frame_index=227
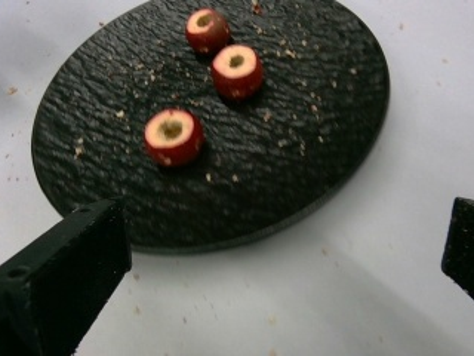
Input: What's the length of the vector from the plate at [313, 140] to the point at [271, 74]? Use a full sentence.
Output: The plate at [313, 140] and the point at [271, 74] sit about 6.1 centimetres from each other.
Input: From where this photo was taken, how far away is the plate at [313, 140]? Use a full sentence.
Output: The plate at [313, 140] appears at a camera distance of 16.6 centimetres.
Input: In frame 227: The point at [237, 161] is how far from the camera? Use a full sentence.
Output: The distance between the lens and the point at [237, 161] is 17.3 centimetres.
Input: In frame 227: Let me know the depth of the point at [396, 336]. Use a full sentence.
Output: The point at [396, 336] sits 12.8 centimetres from the camera.
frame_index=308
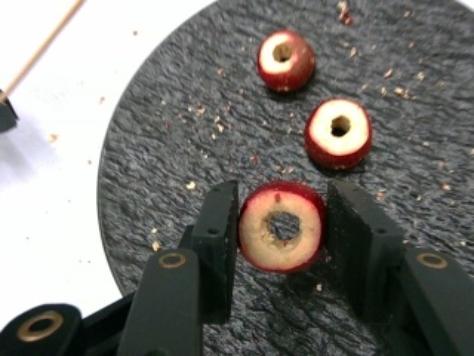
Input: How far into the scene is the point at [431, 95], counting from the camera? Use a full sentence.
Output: The point at [431, 95] lies at roughly 14.5 centimetres from the camera.
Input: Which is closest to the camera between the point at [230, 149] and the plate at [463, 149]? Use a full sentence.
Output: Between the point at [230, 149] and the plate at [463, 149], the one that comes first in depth is the plate at [463, 149].
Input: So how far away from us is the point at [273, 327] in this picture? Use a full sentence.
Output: Relative to the camera, the point at [273, 327] sits at a depth of 13.8 centimetres.
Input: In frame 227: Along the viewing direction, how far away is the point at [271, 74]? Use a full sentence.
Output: Looking through the camera, the point at [271, 74] is about 20.3 centimetres away.
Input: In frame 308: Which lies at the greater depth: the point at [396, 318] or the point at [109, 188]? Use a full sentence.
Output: Comparing the point at [109, 188] and the point at [396, 318], the more distant object is the point at [109, 188].
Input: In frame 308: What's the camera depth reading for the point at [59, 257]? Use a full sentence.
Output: The point at [59, 257] sits 19.7 centimetres from the camera.
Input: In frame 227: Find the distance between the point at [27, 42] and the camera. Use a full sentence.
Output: From where the picture was taken, the point at [27, 42] is about 29.3 centimetres away.
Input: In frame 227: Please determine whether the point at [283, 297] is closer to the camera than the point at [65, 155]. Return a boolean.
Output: True
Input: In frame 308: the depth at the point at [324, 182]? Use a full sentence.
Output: The camera depth at the point at [324, 182] is 15.4 centimetres.
